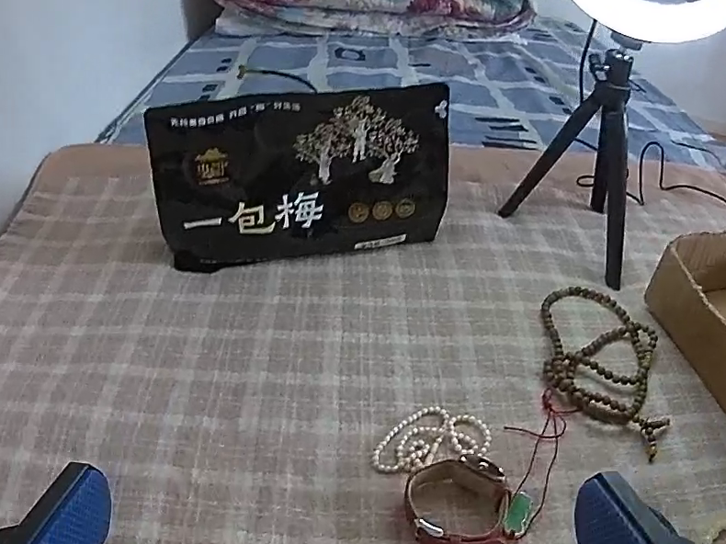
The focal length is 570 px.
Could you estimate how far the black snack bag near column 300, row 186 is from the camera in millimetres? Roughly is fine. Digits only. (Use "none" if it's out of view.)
439
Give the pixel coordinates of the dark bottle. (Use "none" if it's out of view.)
none
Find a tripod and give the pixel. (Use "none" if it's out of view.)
column 610, row 182
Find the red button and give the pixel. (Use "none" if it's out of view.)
none
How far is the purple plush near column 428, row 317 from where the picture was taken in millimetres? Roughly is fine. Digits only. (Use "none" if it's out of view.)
none
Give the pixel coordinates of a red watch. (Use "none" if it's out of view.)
column 453, row 514
